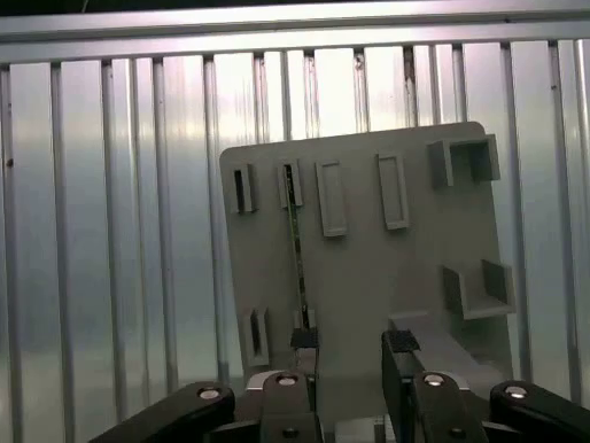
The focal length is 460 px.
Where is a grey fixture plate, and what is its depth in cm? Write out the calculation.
Position in the image: (398, 233)
Edges: (235, 289), (498, 260)
Size in the image = √((498 − 235)² + (289 − 260)²) = 265 px
Real size ≈ 20.4 cm
Distance = focal length × real size ÷ size in the image = 460 × 20.4 ÷ 265 = 35.4 cm
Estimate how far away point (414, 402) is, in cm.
10.5
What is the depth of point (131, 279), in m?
0.350
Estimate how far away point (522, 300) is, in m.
0.360
